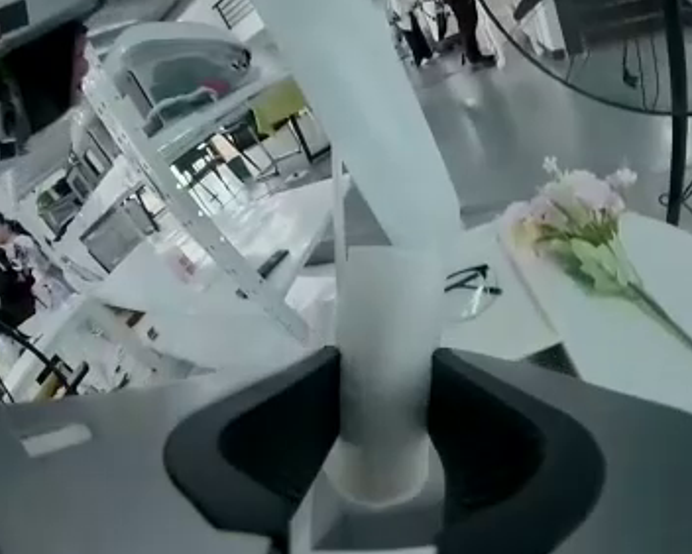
camera to the spot at (295, 55) distance pls
=> 60.1cm
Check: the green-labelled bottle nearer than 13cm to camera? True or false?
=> I don't see any green-labelled bottle in this image.
Find the flowers and give the pixel.
=> (582, 228)
